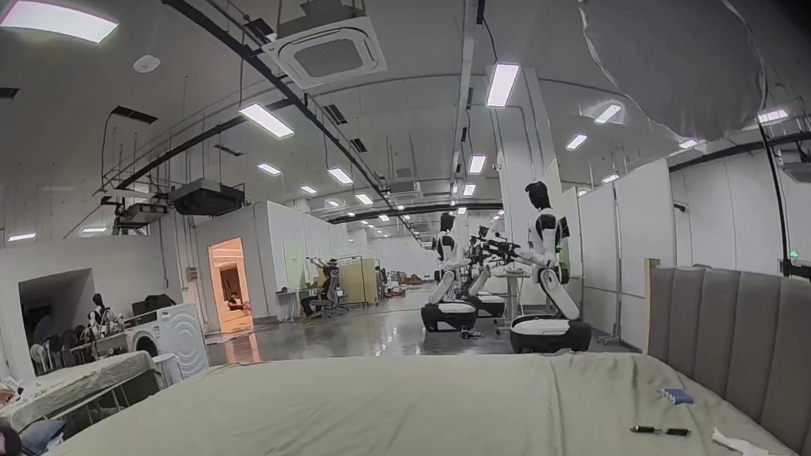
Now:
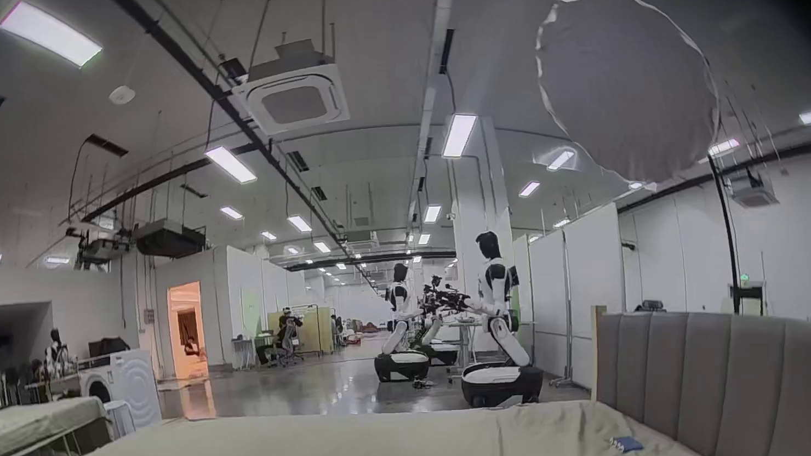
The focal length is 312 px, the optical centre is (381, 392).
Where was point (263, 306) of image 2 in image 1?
[306, 259]
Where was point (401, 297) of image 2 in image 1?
[449, 246]
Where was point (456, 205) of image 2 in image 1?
[501, 156]
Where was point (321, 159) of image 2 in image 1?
[359, 111]
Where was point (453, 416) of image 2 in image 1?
[508, 358]
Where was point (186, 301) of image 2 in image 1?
[228, 258]
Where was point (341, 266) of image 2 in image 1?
[383, 217]
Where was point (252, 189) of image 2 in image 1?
[290, 143]
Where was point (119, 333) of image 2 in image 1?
[163, 290]
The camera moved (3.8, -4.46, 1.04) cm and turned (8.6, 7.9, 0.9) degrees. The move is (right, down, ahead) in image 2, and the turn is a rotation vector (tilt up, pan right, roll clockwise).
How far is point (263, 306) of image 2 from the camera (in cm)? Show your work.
In image 1: (306, 259)
Lens distortion: too large to triangulate
Depth by eye ≈ 821.8 cm
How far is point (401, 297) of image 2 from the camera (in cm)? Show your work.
In image 1: (449, 246)
Lens distortion: too large to triangulate
Depth by eye ≈ 387.6 cm
